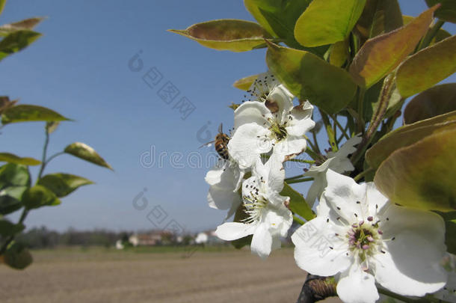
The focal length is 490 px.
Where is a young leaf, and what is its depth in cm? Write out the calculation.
Position in the image: (226, 34)
Opposite edges: (169, 31), (270, 37)
Apparent size = sqrt((270 - 169)**2 + (37 - 31)**2) = 101 px
Physical size ~ 3.4 cm
Depth = focal length * physical size / apparent size = 490 * 3.4 / 101 = 16.5 cm
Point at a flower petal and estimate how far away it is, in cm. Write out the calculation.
Position in the image: (411, 252)
Opposite edges: (411, 209), (412, 295)
Apparent size = sqrt((412 - 411)**2 + (295 - 209)**2) = 86 px
Physical size ~ 2.0 cm
Depth = focal length * physical size / apparent size = 490 * 2.0 / 86 = 11.4 cm
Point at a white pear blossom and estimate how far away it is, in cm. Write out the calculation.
Position in the image: (262, 209)
Opposite edges: (252, 252), (273, 157)
Apparent size = sqrt((273 - 252)**2 + (252 - 157)**2) = 97 px
Physical size ~ 2.7 cm
Depth = focal length * physical size / apparent size = 490 * 2.7 / 97 = 13.6 cm
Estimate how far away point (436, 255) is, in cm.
11.4
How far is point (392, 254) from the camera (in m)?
0.120
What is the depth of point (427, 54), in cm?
12.7
